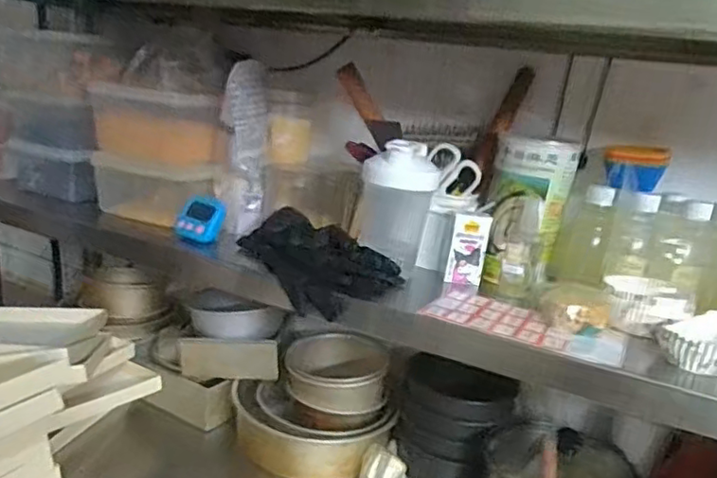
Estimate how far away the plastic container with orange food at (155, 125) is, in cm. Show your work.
Edge pixels: (93, 118), (223, 135)
True span ≈ 18.3 cm
Apparent span = √((223 − 93)² + (135 − 118)²) = 131 px
Focal length ≈ 610 px
Depth = focal length × true span ÷ apparent span = 610 × 18.3 ÷ 131 = 85.2 cm
